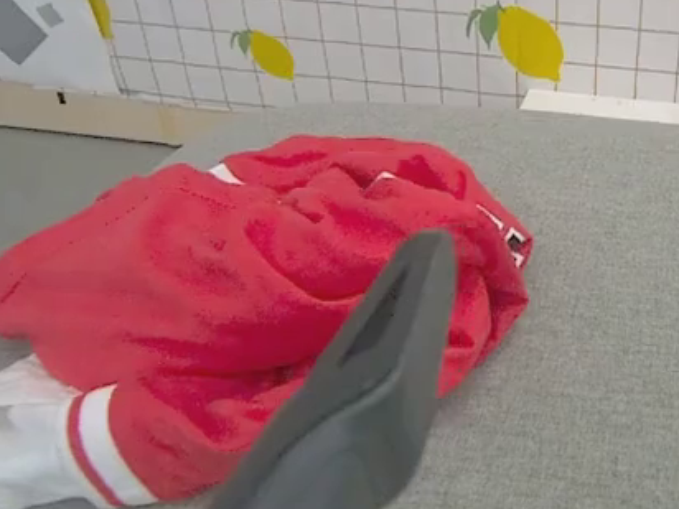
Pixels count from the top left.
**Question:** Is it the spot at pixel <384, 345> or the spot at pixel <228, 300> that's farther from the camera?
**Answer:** spot at pixel <228, 300>

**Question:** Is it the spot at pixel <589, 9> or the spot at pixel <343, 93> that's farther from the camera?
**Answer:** spot at pixel <343, 93>

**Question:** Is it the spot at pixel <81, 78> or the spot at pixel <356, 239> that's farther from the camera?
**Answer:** spot at pixel <81, 78>

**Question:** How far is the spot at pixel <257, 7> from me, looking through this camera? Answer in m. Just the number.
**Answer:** 1.054

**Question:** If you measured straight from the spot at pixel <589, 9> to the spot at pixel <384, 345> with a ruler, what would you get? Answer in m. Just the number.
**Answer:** 0.887

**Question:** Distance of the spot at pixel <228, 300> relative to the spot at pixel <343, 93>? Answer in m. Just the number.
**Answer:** 0.850

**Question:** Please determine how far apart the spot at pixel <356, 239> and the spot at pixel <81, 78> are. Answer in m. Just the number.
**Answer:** 1.067

